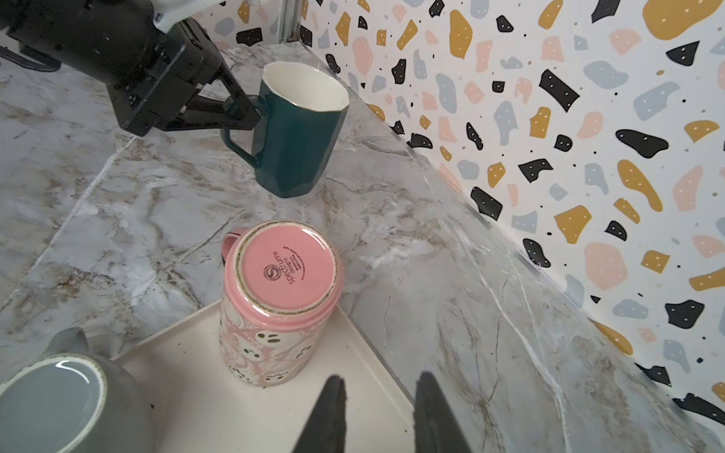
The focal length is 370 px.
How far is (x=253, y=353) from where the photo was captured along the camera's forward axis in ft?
0.941

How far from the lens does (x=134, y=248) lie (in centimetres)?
38.3

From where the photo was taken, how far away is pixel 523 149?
0.498 meters

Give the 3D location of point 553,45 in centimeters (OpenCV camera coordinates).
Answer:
(23.6, -20.9, 42.1)

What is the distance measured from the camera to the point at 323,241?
29.6cm

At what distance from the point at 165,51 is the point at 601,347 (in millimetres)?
548

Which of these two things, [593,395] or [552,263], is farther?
[552,263]

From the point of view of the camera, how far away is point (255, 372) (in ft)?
1.036

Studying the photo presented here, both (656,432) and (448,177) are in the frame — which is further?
(448,177)

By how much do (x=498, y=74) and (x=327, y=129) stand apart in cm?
29.3

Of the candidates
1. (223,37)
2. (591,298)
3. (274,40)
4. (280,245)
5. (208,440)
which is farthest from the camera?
(274,40)

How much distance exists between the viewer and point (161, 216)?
1.347 feet

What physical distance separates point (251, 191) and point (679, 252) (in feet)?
1.675

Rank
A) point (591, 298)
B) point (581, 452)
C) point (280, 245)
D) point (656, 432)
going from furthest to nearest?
point (591, 298) > point (656, 432) > point (581, 452) > point (280, 245)

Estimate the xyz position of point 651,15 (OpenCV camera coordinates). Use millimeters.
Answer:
(299, -204, 345)

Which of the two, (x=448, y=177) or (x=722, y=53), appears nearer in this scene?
(x=722, y=53)

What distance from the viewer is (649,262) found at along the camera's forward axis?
438mm

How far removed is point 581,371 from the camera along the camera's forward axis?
440mm

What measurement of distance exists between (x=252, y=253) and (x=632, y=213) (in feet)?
1.433

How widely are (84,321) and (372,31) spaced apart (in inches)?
21.42

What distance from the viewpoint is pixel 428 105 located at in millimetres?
586

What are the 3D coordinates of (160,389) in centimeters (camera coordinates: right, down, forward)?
(-16.1, 11.9, 31.9)

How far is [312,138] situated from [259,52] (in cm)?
42.3
